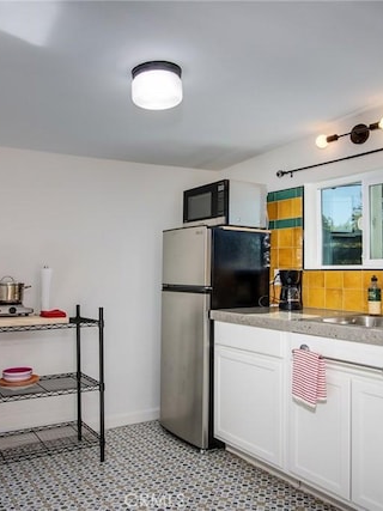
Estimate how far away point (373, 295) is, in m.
2.74
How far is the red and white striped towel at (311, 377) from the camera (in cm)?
236.9
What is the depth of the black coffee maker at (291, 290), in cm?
320.7
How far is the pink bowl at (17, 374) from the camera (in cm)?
307.8
